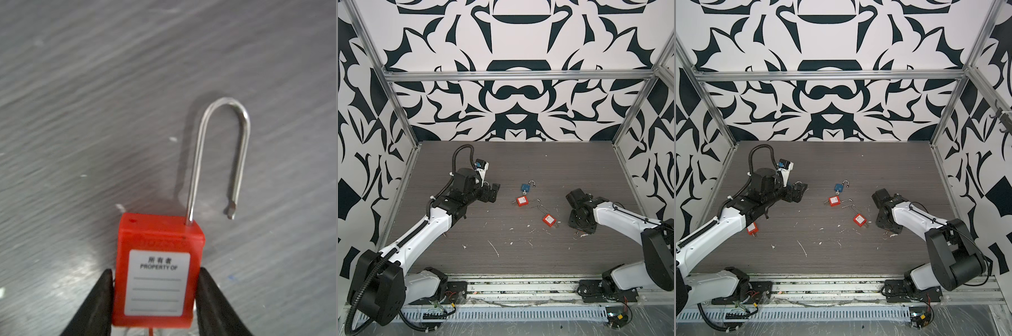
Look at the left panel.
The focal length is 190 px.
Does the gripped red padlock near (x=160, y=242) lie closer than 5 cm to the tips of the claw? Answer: Yes.
